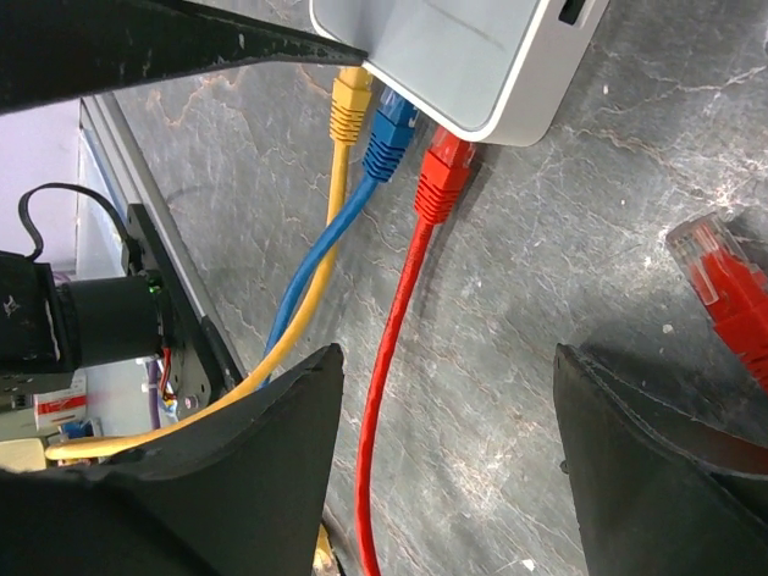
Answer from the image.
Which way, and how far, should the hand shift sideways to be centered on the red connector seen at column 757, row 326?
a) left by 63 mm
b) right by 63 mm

b

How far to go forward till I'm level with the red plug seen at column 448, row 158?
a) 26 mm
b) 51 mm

b

